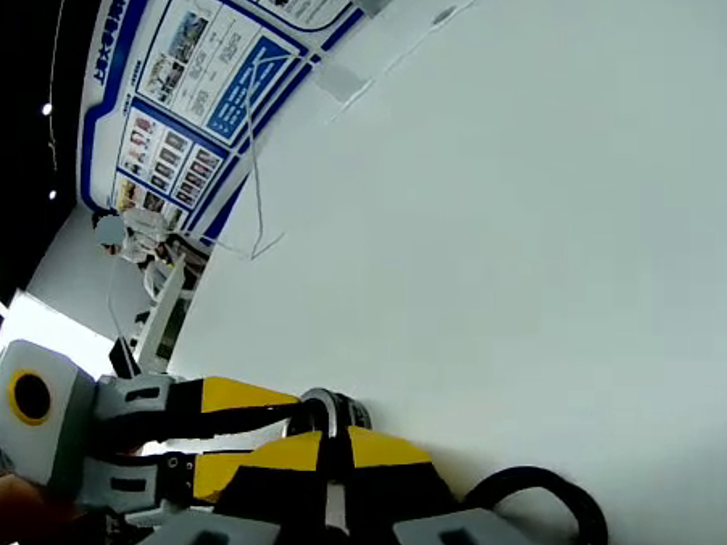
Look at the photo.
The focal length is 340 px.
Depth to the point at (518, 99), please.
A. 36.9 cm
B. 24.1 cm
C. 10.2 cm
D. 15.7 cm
D.
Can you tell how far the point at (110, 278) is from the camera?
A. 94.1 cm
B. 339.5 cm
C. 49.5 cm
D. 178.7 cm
B.
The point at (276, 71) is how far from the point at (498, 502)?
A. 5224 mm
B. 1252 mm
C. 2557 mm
C.
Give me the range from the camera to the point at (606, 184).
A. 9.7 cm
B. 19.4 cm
A.
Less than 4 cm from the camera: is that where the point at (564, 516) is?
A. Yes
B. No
B.
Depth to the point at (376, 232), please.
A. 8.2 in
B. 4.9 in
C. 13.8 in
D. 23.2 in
A.
